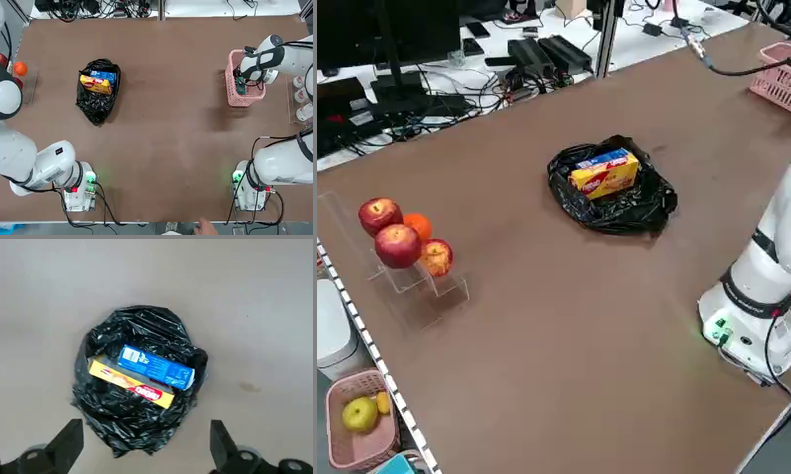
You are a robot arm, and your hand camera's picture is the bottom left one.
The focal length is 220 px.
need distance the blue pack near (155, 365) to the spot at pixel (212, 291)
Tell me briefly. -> About 9.3 inches, straight-line.
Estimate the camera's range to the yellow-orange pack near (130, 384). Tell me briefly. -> Somewhere near 19.2 inches.
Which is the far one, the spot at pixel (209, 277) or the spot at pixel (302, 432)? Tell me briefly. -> The spot at pixel (302, 432) lies farther out.
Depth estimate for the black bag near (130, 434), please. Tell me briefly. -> 22.7 inches from the camera.
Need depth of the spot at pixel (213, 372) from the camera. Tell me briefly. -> Maybe 23.1 inches.
